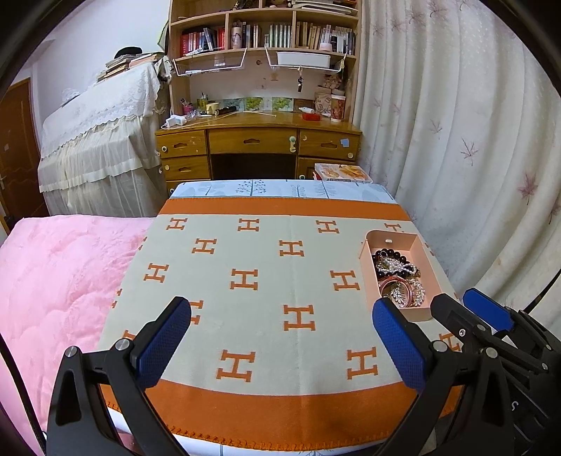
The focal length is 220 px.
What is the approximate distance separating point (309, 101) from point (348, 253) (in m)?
1.395

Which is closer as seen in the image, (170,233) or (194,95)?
(170,233)

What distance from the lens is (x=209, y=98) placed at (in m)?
1.329

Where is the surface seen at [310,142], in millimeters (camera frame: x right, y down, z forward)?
(165, -514, 1068)

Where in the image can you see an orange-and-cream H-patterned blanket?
(266,280)

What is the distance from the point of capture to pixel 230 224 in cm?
47.4

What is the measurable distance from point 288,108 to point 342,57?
58.9cm

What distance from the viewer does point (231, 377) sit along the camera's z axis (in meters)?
0.235

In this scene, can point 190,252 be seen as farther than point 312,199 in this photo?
No

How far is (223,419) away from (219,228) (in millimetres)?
373

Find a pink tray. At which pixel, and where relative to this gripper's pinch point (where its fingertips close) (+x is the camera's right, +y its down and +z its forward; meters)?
[420, 252], offset (0.286, -0.006, 0.236)

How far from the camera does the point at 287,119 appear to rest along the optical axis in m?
1.126

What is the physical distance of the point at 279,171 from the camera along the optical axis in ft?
4.244

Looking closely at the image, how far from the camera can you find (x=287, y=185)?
0.619 m

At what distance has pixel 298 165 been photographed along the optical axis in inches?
45.80

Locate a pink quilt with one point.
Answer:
(60, 280)

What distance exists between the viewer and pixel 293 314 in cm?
31.2

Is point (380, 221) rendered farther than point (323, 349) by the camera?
Yes

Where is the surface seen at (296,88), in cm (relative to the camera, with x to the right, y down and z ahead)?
(12.5, -108.8, 128.9)

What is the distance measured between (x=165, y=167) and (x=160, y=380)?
4.173 feet
